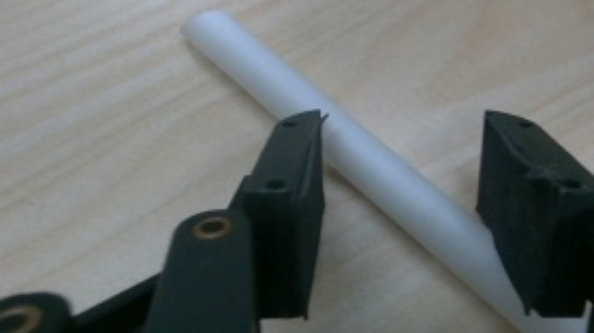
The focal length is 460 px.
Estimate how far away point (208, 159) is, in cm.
11.6
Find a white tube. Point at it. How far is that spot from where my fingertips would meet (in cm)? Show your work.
Where the fingertips would meet: at (409, 146), depth ≈ 11.2 cm
White tube: at (364, 156), depth ≈ 10.6 cm
Forward = object depth - fingertip depth = 10.6 - 11.2 = -0.6 cm
Right of the fingertips ≈ -1.1 cm
Down from the fingertips ≈ 0.2 cm
Total distance = √(forward² + right² + down²) = √((-0.6)² + (-1.1)² + 0.2²) = 1.3 cm
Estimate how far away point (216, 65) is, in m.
0.127
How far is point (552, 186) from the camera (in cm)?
6.8
